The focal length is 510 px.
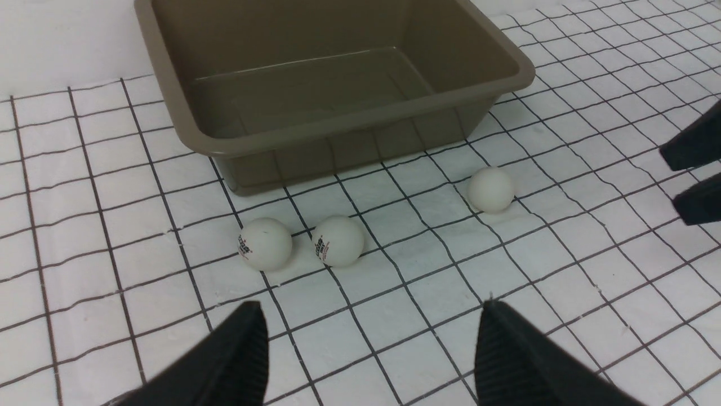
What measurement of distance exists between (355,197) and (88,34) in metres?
0.291

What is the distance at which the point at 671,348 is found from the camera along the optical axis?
1.286ft

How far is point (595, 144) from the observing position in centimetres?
53.9

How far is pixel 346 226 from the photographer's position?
382mm

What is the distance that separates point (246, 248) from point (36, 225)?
0.565ft

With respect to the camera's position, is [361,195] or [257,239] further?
[361,195]

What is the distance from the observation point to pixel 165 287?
1.227ft

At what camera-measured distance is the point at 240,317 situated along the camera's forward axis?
10.4 centimetres

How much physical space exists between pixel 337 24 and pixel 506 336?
19.81 inches

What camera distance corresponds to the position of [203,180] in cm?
44.4

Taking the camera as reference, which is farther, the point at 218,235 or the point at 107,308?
the point at 218,235

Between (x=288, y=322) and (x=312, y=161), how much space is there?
0.435 ft

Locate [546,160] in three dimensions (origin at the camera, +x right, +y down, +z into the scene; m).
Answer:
(0.185, -0.050, 0.513)

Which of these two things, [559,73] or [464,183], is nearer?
[464,183]

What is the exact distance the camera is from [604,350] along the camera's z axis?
1.258 feet

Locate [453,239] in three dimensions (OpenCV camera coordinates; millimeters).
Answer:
(77, 26, 433)

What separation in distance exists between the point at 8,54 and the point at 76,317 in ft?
0.879

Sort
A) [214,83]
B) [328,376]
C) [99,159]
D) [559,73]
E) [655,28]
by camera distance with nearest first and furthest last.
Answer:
[328,376] < [99,159] < [214,83] < [559,73] < [655,28]

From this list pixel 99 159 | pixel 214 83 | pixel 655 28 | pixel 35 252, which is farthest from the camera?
pixel 655 28

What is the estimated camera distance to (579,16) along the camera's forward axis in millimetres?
718

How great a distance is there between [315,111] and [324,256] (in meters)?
0.192

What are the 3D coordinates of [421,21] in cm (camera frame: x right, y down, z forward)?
(6.4, -20.6, 55.6)

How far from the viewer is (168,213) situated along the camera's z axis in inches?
16.39
